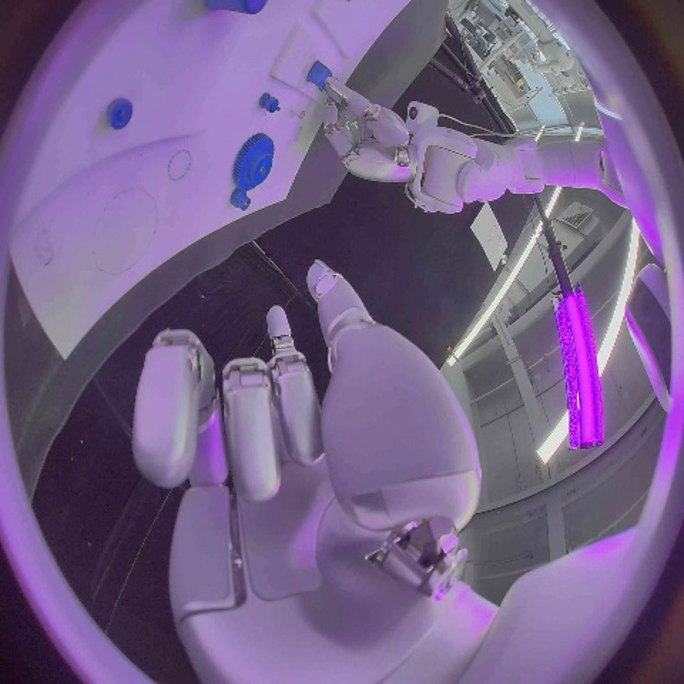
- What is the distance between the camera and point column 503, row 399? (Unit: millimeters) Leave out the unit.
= 2207
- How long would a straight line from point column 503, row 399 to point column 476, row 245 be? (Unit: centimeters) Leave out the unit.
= 239.9
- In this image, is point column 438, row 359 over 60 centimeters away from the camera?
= yes
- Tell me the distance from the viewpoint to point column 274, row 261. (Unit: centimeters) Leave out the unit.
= 90.5
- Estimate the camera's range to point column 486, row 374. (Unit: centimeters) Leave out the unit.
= 245.5
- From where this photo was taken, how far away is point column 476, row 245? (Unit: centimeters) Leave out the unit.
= 95.4
